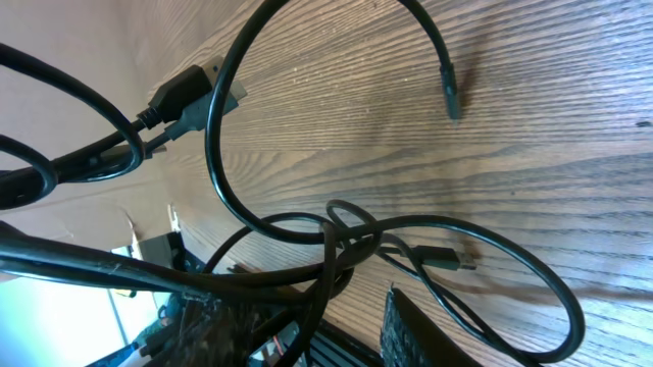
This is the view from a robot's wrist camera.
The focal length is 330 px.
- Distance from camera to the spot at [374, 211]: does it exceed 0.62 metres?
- No.
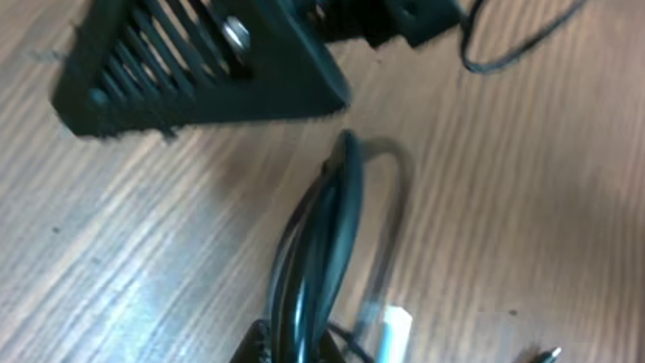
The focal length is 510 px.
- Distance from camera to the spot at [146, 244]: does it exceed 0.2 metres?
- Yes.
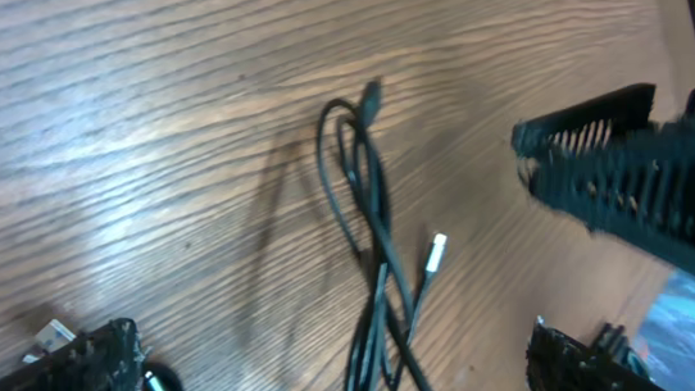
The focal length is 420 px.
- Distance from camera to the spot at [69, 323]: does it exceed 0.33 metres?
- No.
